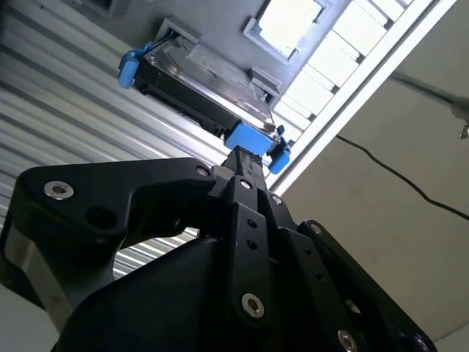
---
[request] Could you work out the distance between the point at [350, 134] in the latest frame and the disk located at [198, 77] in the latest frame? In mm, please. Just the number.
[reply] 1038
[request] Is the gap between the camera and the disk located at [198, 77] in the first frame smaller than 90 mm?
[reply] no
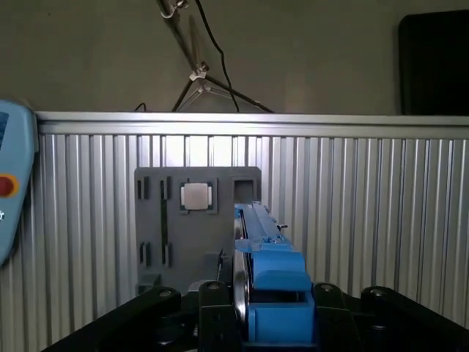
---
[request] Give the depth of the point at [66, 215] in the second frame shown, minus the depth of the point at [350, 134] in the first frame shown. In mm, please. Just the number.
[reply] -625
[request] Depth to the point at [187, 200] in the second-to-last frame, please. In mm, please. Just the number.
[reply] 107
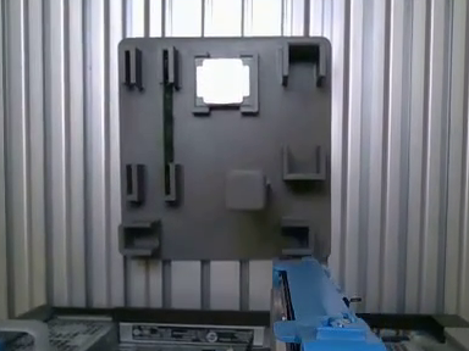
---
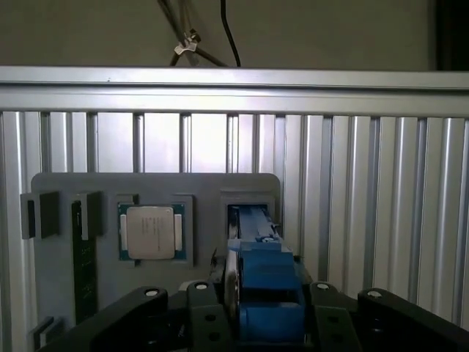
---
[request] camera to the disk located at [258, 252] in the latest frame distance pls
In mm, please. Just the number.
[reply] 123
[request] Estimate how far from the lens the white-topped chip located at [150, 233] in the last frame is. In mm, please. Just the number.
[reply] 226
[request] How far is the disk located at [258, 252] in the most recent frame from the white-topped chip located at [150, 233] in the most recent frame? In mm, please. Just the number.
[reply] 128
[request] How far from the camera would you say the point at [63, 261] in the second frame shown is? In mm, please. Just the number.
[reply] 482
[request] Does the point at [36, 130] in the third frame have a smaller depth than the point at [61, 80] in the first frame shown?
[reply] no
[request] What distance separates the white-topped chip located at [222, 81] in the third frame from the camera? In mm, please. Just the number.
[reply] 470
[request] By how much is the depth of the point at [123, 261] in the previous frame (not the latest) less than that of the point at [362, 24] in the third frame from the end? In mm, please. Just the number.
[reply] 779
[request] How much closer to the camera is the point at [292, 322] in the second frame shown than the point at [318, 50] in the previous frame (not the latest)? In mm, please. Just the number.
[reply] 365
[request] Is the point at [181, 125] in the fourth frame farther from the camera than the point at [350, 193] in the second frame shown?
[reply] no
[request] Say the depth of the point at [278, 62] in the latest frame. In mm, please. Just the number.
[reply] 1025
